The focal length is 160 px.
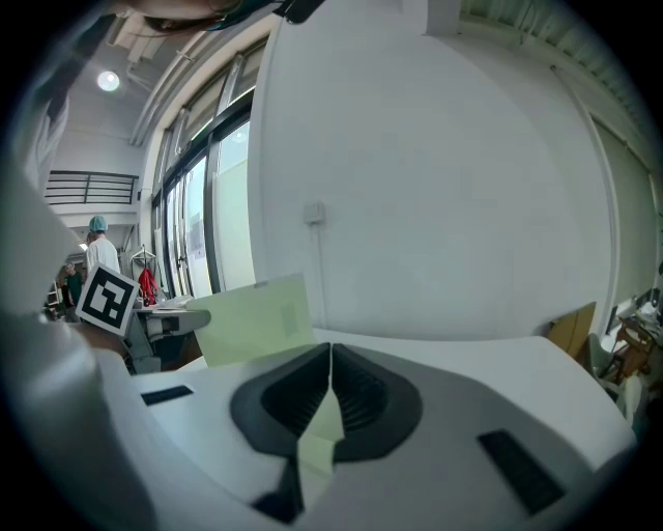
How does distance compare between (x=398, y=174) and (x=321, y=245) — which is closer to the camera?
(x=398, y=174)

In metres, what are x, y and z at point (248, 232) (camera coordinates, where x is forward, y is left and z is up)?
(1.162, 0.729, 0.280)

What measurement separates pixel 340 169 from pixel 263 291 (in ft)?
1.81

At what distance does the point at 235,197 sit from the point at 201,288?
1.20 metres

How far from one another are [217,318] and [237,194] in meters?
1.37

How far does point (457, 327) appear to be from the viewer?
0.49m

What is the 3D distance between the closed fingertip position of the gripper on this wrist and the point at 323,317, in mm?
611

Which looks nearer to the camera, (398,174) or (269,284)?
(269,284)

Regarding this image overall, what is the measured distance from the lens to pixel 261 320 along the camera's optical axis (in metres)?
0.28

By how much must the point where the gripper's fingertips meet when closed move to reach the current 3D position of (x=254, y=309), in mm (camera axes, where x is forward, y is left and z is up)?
(168, 152, -30)

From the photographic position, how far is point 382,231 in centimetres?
55.5

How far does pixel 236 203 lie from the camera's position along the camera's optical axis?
1.18m

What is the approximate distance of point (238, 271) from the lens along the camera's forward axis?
1.27 metres

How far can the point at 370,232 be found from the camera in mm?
572

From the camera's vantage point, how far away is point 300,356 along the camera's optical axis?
85 millimetres

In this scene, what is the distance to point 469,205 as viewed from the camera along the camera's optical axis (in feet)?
1.42

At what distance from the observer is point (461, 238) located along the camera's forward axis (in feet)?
1.51

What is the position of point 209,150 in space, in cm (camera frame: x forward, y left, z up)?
(115.0, 135.4, 123.8)

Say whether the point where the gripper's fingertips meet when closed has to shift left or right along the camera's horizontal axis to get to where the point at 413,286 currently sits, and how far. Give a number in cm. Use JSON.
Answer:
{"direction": "right", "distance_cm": 29.4}

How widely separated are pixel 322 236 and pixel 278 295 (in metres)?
0.38

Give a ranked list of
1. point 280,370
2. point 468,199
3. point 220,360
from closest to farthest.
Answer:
1. point 280,370
2. point 220,360
3. point 468,199

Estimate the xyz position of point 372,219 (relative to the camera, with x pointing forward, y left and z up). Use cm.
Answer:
(56.2, -13.4, 17.8)

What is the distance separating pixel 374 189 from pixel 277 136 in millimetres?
609

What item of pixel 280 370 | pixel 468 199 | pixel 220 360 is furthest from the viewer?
pixel 468 199

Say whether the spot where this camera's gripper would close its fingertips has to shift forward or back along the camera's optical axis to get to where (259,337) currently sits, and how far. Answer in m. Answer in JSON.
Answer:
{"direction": "forward", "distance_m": 0.171}

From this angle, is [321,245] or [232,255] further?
[232,255]

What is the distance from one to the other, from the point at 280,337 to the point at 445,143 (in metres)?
0.83
